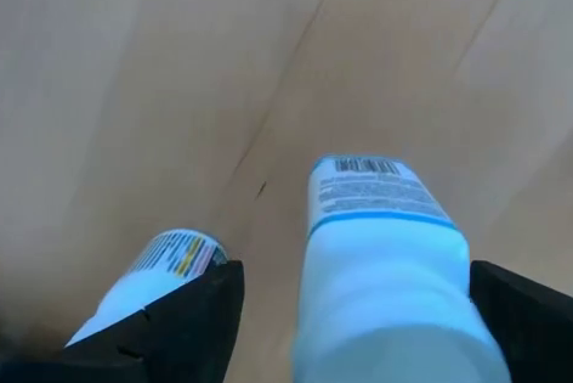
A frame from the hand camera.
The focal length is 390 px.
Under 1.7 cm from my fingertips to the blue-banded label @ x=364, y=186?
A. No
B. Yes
A

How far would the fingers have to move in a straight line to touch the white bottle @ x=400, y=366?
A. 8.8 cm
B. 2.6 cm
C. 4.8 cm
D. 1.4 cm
C

